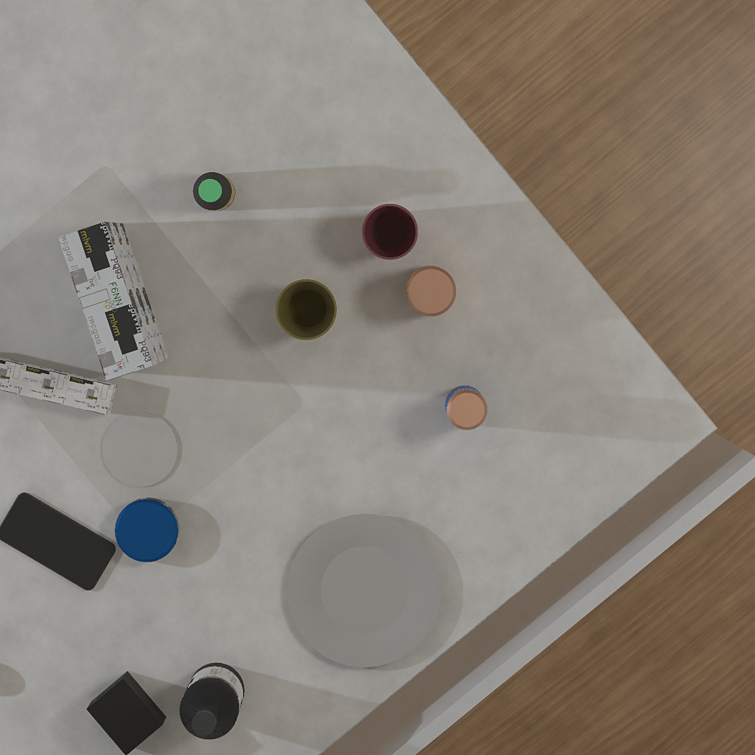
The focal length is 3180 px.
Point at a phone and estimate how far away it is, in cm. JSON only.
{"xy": [56, 541], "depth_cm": 428.4}
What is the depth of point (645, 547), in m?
4.175
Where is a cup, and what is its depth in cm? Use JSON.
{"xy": [389, 231], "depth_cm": 427.0}
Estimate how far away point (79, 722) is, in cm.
430.3
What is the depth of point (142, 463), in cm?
428.3
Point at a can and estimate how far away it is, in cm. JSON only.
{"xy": [430, 291], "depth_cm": 415.5}
